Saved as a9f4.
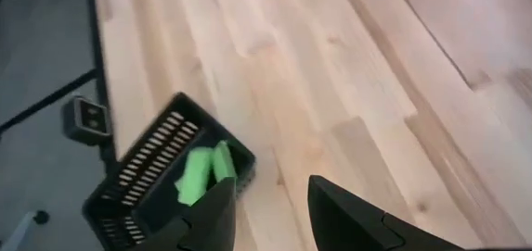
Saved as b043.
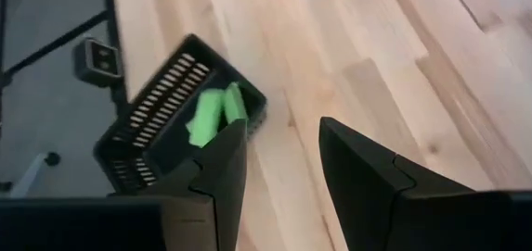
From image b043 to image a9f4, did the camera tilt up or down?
up
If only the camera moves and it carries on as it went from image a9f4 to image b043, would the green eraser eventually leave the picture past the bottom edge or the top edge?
the top edge
